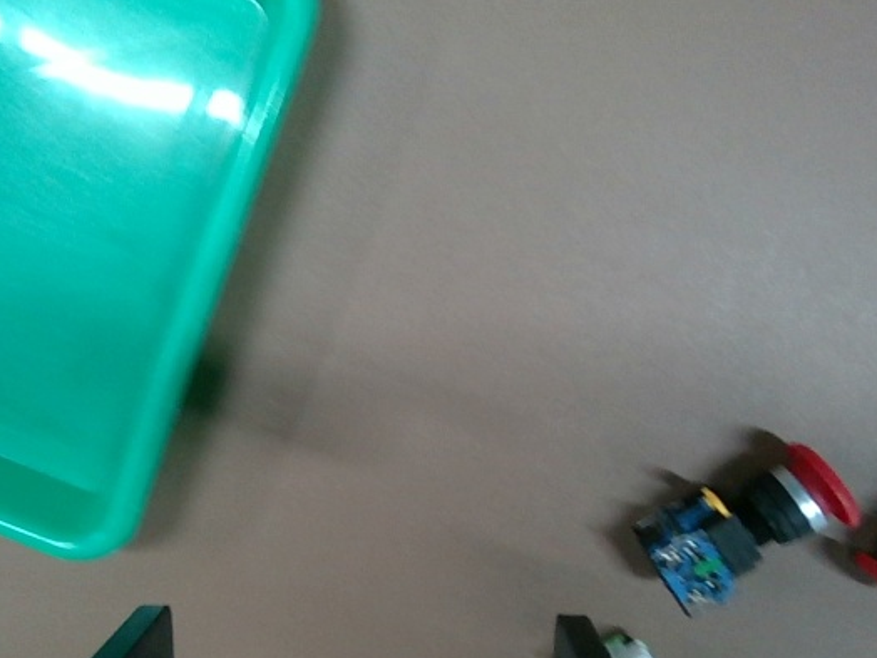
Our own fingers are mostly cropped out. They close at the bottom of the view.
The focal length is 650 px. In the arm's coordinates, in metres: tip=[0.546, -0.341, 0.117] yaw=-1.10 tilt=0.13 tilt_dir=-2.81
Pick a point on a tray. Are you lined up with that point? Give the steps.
Tray: pixel (67, 148)
Spot straight below the gripper: (386, 487)
Offset right in the picture ≈ -0.120 m
Offset up in the picture ≈ 0.142 m
Picture right, in the arm's axes = (cos(yaw), sin(yaw)) = (cos(-1.10), sin(-1.10)) = (0.454, -0.891)
Picture up, in the arm's axes = (-sin(yaw), cos(yaw)) = (0.891, 0.454)
Move = offset right × picture right + offset up × picture up = -0.120 × (0.454, -0.891) + 0.142 × (0.891, 0.454) = (0.072, 0.171) m
Target = tip + move = (0.546, -0.341) + (0.072, 0.171) = (0.618, -0.170) m
Length of the move = √(0.072² + 0.171²) = 0.186 m
Lined up (within 0.02 m)? 0.186 ≥ 0.02, so no
